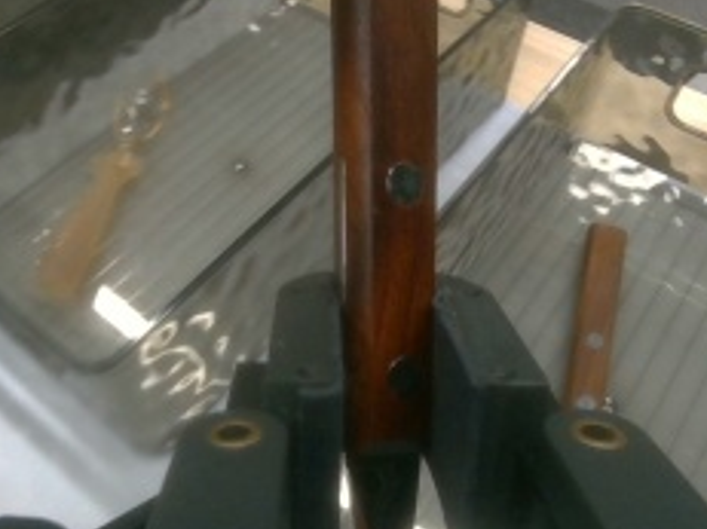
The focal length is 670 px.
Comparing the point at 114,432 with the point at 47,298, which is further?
the point at 47,298

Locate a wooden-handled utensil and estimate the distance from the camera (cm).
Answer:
[384,145], 8.3 cm

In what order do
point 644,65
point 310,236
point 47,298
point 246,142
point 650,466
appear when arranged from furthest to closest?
point 246,142
point 644,65
point 47,298
point 310,236
point 650,466

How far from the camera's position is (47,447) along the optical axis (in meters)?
0.24

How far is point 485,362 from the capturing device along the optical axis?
0.252 ft

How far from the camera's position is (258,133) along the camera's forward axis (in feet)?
1.10

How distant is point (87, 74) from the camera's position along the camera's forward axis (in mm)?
310

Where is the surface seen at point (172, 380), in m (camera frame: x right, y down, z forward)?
(-0.058, 0.038, 0.211)

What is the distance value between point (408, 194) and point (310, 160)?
24.6 cm

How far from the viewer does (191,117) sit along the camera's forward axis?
34.0cm

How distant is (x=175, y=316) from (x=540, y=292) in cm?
16.2

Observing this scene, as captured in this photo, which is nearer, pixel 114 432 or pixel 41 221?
pixel 114 432

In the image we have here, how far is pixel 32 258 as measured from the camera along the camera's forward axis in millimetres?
288

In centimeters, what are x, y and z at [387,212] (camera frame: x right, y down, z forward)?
(0.4, -0.7, 8.5)

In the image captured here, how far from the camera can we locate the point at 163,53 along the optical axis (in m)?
0.35

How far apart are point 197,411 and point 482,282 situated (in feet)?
0.43

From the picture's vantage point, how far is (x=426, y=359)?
0.292ft

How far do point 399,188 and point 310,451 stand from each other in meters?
0.03
